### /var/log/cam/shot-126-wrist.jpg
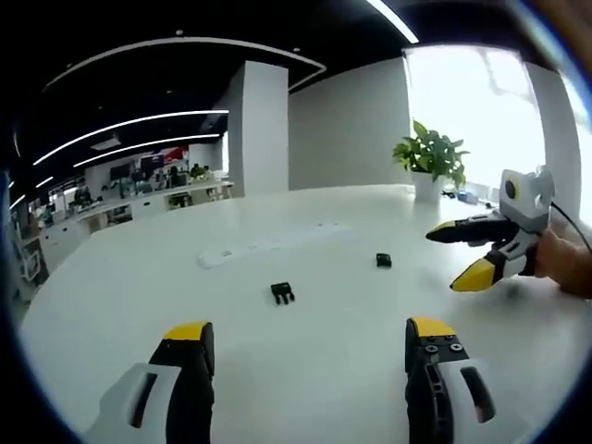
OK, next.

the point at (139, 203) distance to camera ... 1419mm
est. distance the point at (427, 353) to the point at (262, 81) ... 2729mm
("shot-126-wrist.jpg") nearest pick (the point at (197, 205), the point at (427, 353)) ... the point at (427, 353)
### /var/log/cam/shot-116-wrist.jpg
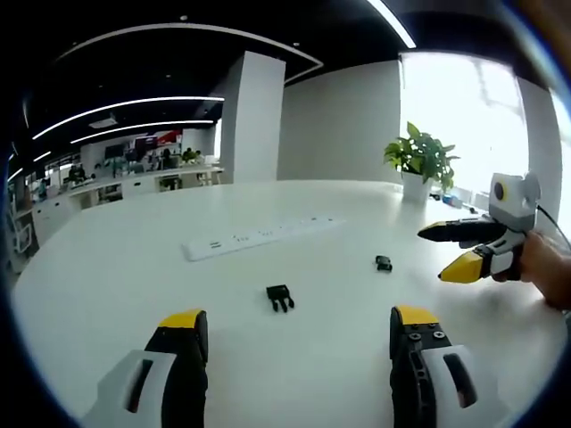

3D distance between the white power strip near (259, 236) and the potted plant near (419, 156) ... 744mm
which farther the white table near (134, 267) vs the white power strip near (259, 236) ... the white power strip
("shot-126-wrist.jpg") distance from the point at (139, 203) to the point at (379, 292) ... 2155mm
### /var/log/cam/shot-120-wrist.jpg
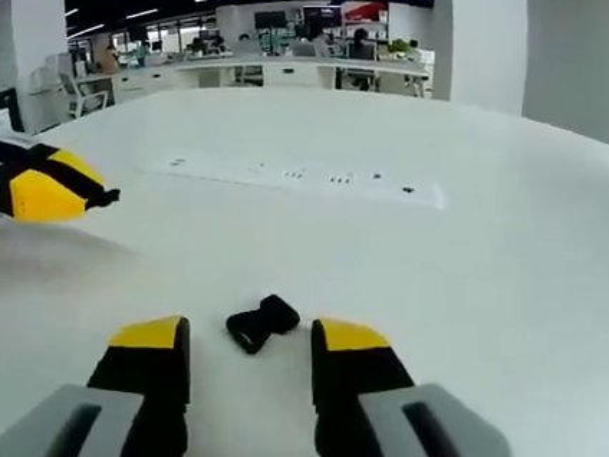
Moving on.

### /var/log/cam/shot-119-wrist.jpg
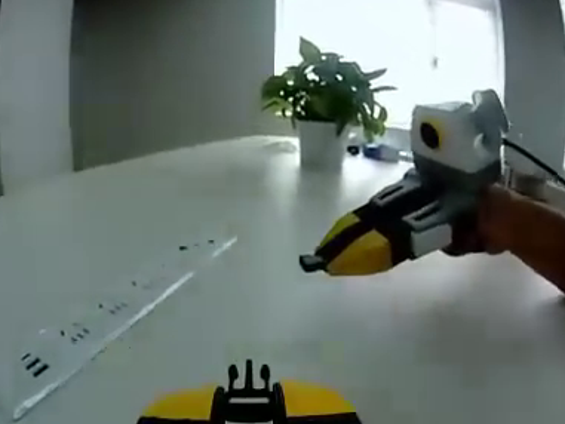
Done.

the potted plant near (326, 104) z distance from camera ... 758mm
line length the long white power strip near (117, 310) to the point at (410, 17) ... 2470mm
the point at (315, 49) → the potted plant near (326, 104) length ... 221mm
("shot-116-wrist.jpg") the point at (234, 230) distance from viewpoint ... 306mm
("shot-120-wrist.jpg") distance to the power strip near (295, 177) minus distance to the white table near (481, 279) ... 108mm
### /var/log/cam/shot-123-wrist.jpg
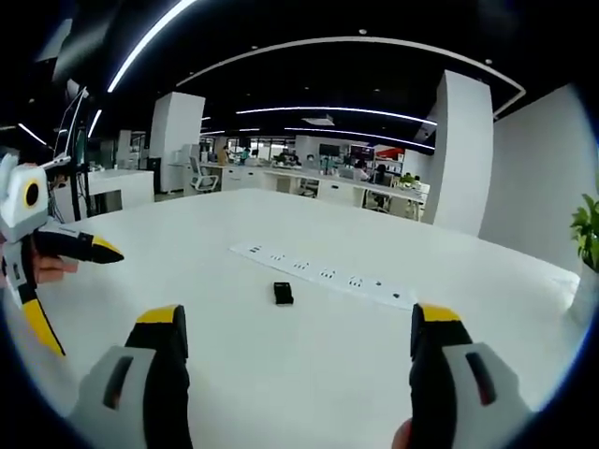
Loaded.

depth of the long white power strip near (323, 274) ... 283mm
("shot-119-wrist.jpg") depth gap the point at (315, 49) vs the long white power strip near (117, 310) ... 621mm
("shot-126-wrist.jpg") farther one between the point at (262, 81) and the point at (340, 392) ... the point at (262, 81)
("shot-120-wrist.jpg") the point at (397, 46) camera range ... 3830mm
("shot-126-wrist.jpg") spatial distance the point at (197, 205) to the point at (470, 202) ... 1378mm
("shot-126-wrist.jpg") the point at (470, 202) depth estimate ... 814mm
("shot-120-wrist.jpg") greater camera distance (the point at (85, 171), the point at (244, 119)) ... the point at (244, 119)
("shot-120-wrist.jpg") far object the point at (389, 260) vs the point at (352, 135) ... the point at (352, 135)
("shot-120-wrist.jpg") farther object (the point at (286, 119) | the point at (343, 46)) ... the point at (343, 46)
